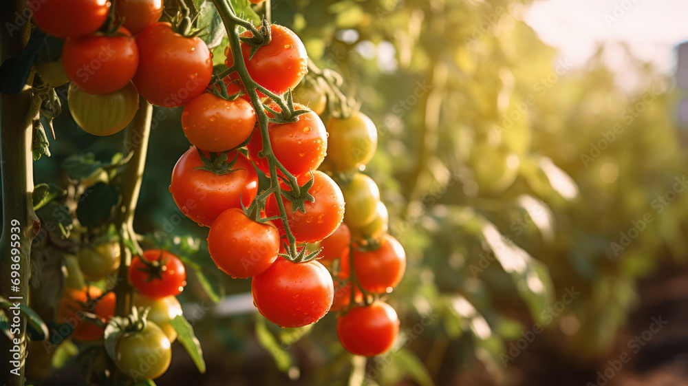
Q1. The tomato near (211, 187) — how wide is it in reality?
A) 2.4 cm
B) 8.5 cm
C) 4.5 cm
A1. C) 4.5 cm

Q2. ok so the green leaf near (189, 341) and the tomato near (211, 187), which one is further away from the camera in this shot
A) the green leaf
B) the tomato
A2. A) the green leaf

